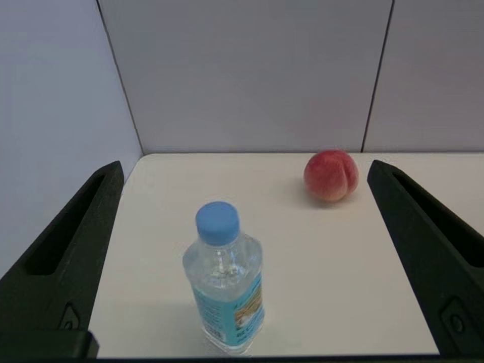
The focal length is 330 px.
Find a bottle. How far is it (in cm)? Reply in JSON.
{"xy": [222, 258], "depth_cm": 25.4}
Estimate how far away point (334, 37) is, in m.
0.462
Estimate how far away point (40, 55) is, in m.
0.364
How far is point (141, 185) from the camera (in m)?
0.563
